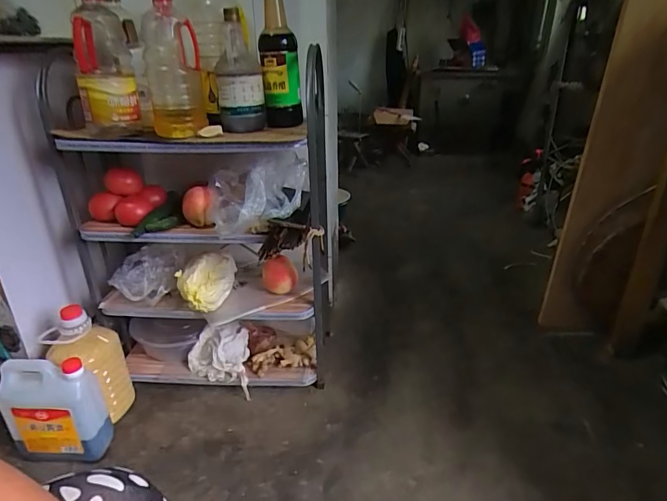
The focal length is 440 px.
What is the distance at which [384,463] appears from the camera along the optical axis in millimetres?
838

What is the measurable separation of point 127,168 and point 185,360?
18.24 inches

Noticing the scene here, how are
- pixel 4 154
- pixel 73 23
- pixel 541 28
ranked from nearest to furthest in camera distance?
pixel 73 23 < pixel 4 154 < pixel 541 28

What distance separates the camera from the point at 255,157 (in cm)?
82.1

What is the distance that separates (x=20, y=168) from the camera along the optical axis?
898 mm

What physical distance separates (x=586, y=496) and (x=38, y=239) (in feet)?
3.98

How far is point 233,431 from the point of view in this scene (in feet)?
2.99

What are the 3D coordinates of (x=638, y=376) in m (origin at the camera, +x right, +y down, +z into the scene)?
(0.670, 0.277, 0.958)

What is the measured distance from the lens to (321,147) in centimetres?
92.5

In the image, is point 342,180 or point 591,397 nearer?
point 591,397

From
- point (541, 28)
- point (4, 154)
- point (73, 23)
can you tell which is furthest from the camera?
point (541, 28)

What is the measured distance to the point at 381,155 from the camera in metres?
2.73

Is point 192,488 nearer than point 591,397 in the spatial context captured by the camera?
Yes

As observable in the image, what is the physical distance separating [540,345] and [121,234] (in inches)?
38.71

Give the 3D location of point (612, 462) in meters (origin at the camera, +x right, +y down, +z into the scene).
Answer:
(0.528, 0.401, 0.825)

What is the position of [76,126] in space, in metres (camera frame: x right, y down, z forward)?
(-0.498, -0.240, 0.846)

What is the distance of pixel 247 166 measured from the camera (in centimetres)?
86.9

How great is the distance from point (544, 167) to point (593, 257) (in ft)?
2.49

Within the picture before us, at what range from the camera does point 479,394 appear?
3.166 feet

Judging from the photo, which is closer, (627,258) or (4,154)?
(4,154)

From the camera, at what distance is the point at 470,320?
115.0 centimetres

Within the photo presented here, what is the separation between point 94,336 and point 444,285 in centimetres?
101.4

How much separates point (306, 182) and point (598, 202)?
0.66 m
